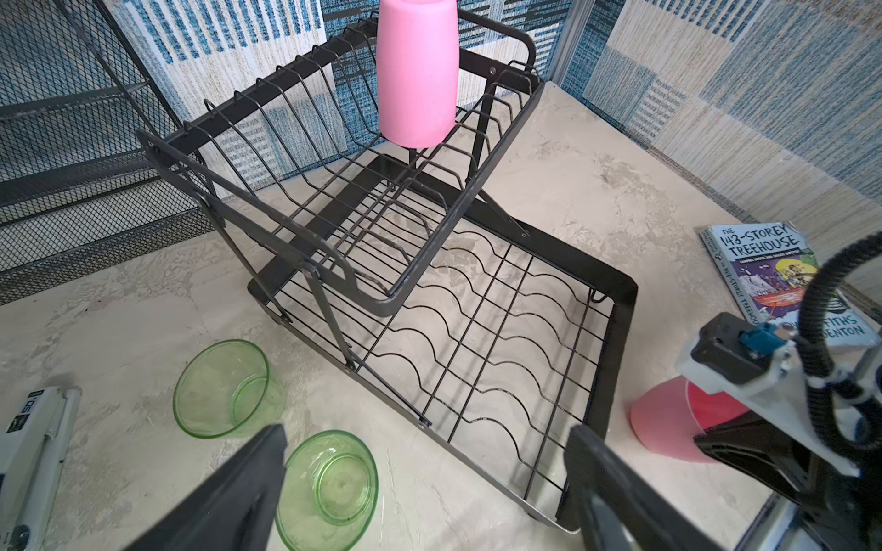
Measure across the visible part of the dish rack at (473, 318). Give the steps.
Real size ≈ 50.2 cm
Edges: (313, 47), (558, 525)
Size in pixels = √((558 - 313)² + (525 - 47)²) = 537 px
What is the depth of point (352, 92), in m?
0.53
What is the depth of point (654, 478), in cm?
34.3
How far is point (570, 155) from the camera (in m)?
0.62
